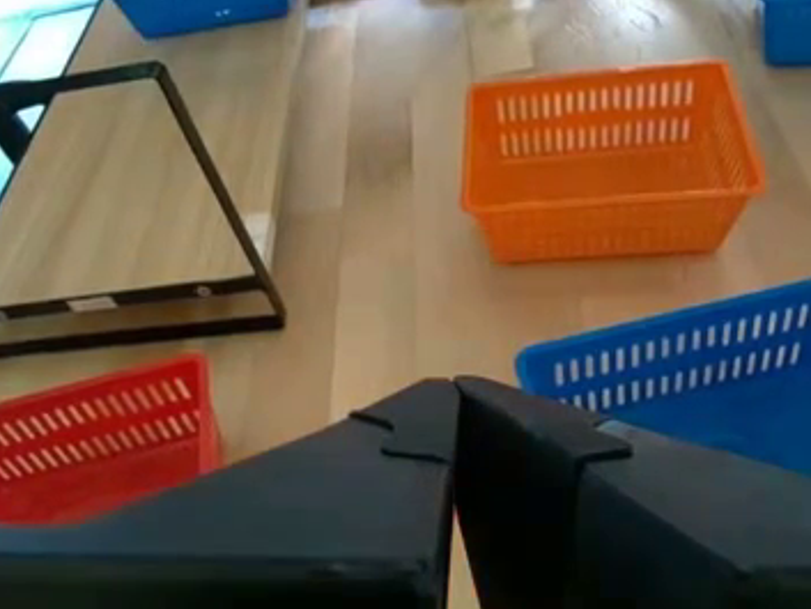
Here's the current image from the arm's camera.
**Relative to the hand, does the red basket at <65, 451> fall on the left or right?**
left

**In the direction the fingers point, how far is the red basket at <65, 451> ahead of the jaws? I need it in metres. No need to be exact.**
0.26

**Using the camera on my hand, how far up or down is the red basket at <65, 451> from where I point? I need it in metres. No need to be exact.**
down 0.18

